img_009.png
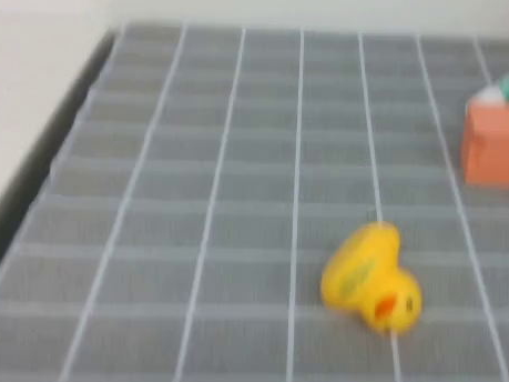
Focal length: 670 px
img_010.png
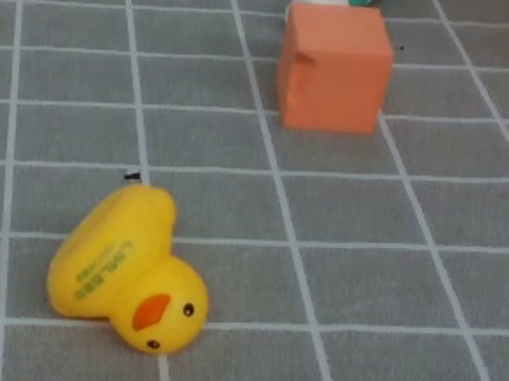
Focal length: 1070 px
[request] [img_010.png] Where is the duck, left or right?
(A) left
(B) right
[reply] (A) left
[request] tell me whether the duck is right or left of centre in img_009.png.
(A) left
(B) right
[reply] (B) right
